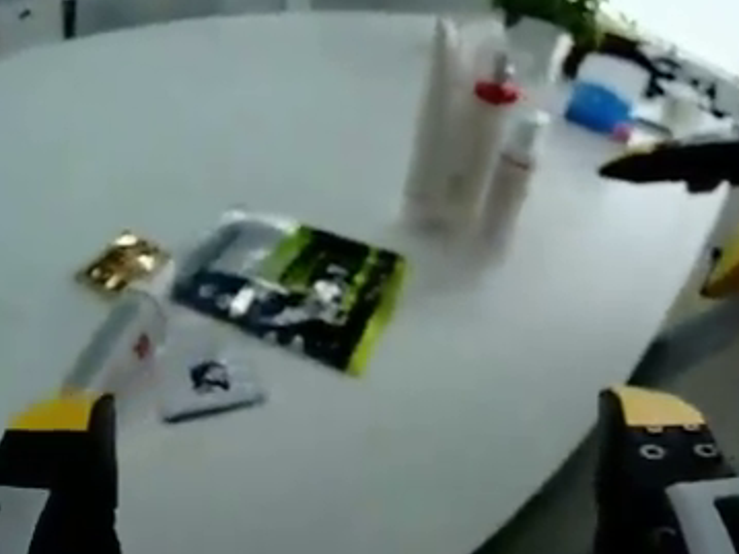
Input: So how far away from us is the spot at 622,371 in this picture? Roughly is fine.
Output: 29 cm
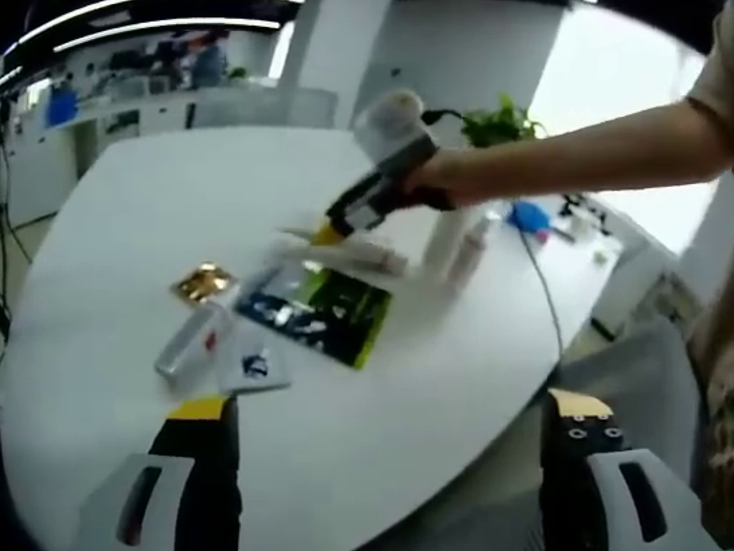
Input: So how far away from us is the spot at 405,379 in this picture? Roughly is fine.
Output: 26 cm
